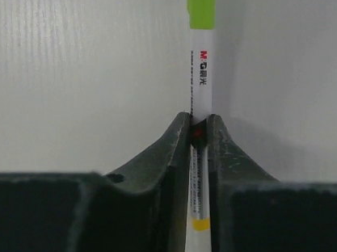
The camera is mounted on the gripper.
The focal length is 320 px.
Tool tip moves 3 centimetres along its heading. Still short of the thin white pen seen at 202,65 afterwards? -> no
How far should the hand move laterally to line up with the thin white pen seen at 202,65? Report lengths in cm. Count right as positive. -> -0.7
